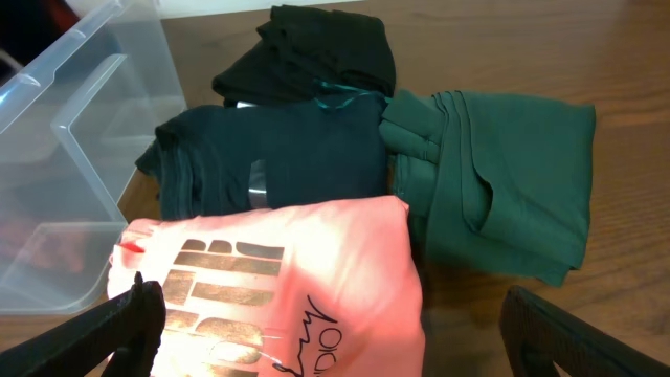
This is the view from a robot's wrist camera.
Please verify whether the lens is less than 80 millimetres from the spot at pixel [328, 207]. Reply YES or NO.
NO

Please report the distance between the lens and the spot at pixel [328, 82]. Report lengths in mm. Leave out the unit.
299

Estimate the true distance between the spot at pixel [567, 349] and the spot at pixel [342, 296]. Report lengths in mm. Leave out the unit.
105

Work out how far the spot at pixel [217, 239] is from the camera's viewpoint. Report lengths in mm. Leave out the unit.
182

